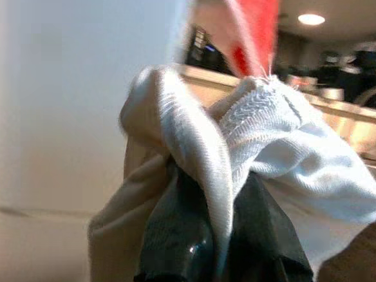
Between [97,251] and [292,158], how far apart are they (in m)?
0.076

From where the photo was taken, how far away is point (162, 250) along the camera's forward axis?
0.055m

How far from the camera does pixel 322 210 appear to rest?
0.315 ft

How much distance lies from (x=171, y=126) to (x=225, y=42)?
1.059 ft

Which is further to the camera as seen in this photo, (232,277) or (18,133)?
(18,133)

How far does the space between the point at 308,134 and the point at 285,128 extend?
1.4cm

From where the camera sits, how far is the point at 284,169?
3.16 inches

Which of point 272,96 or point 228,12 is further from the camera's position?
point 228,12

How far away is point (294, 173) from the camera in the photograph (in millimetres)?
85

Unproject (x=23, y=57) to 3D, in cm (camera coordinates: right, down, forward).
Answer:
(-12.1, -6.2, 19.1)

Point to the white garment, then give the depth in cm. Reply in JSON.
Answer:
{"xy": [263, 137], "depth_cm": 7.3}

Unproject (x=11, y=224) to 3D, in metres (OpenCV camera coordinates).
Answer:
(-0.149, 0.071, 0.221)

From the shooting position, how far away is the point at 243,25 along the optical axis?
0.307 m

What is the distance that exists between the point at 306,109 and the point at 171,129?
1.80 inches

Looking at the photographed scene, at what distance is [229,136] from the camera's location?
0.071 metres

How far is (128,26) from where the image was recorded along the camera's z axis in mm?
206

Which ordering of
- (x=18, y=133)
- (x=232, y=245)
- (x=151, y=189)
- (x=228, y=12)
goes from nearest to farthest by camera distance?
1. (x=232, y=245)
2. (x=151, y=189)
3. (x=18, y=133)
4. (x=228, y=12)

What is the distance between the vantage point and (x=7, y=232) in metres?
0.222
